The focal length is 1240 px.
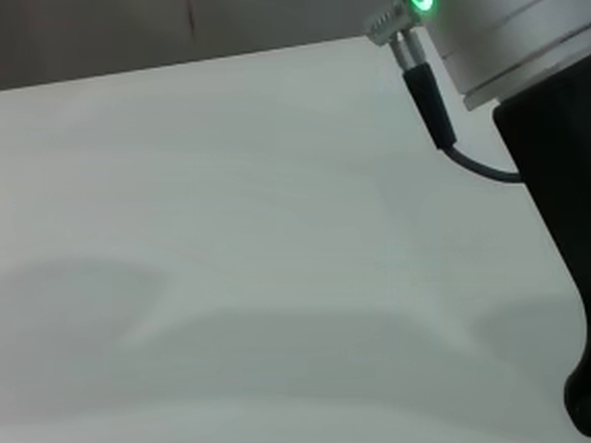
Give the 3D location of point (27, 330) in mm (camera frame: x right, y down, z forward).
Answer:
(-111, 46, 530)

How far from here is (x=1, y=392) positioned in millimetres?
494

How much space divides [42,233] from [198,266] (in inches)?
3.34

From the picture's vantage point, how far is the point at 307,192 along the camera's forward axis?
24.16 inches

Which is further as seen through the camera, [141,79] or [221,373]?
[141,79]

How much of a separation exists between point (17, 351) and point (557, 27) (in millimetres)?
295

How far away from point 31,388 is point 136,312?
61 mm

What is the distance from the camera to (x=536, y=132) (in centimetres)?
30.7

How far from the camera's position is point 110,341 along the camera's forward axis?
20.36 inches

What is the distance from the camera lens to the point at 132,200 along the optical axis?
62.1 cm

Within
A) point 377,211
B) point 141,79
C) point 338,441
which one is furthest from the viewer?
point 141,79

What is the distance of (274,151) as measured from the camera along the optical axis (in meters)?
0.654

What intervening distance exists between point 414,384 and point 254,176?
0.632ft

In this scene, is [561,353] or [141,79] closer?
[561,353]

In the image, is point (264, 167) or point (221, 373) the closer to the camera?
point (221, 373)

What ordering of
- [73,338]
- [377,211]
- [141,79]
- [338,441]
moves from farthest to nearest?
[141,79] > [377,211] > [73,338] > [338,441]

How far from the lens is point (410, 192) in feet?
1.991

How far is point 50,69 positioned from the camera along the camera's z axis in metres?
1.919

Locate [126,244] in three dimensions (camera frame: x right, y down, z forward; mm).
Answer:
(-78, 11, 585)

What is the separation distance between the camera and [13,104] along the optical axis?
0.735 meters

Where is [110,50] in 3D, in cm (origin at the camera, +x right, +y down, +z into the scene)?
(-27.5, -25.3, 192.9)

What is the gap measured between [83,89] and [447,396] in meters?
0.363

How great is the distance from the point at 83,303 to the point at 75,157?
0.142 metres
